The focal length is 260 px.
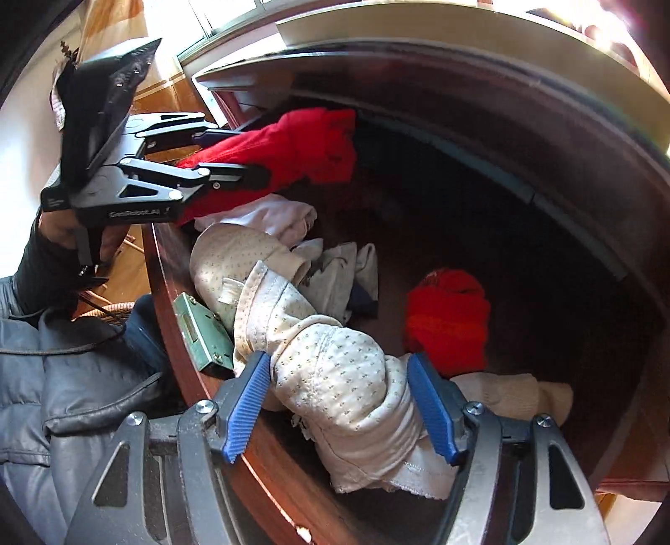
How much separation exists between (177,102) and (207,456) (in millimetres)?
2269

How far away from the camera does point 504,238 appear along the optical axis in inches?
9.34

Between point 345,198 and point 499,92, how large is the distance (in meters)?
0.24

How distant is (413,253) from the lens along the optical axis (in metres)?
0.26

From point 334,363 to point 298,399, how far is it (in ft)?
0.10

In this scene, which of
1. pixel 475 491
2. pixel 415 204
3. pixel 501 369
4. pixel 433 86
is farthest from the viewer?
pixel 415 204

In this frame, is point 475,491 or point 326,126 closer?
point 475,491

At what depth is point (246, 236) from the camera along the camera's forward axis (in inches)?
8.29

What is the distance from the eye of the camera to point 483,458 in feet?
0.20

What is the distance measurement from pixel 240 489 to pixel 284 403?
60 mm

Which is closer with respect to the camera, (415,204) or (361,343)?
(361,343)

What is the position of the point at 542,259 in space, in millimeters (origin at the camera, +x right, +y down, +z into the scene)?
(216, -31, 215)

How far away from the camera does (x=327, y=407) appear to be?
0.409ft

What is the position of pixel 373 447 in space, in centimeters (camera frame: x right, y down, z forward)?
(1.9, 8.8, 12.4)

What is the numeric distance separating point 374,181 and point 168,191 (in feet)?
0.80

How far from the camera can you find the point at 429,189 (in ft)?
0.95

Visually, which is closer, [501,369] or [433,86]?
[433,86]

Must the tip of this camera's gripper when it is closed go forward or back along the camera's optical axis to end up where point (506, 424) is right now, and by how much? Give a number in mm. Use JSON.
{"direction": "back", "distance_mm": 49}

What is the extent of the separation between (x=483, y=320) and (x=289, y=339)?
0.16m

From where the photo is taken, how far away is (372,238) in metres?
0.28

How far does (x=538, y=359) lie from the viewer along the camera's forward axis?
17.7 cm

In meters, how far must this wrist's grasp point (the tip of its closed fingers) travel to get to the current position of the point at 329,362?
0.009

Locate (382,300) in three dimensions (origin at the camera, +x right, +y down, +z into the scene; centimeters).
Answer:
(4.0, 1.1, 24.2)

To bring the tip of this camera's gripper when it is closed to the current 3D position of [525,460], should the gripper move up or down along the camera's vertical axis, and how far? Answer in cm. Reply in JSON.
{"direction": "down", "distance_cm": 3.1}

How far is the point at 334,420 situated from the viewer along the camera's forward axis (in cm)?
12.3

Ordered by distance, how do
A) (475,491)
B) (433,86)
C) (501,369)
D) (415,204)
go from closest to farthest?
(475,491) < (433,86) < (501,369) < (415,204)

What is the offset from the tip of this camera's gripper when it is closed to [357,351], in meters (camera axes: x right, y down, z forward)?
(0.009, -0.002, 0.011)
